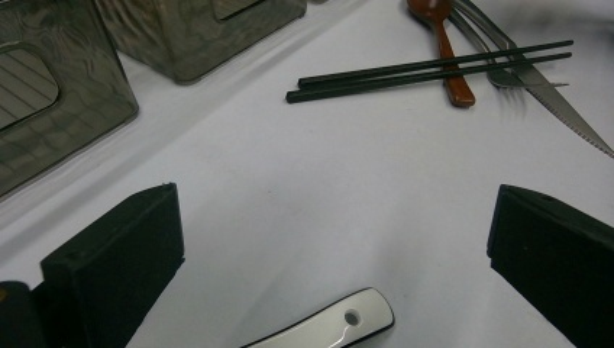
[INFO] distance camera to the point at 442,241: 15.6 centimeters
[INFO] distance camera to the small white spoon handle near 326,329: 11.5 centimeters
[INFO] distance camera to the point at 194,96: 20.8 centimeters
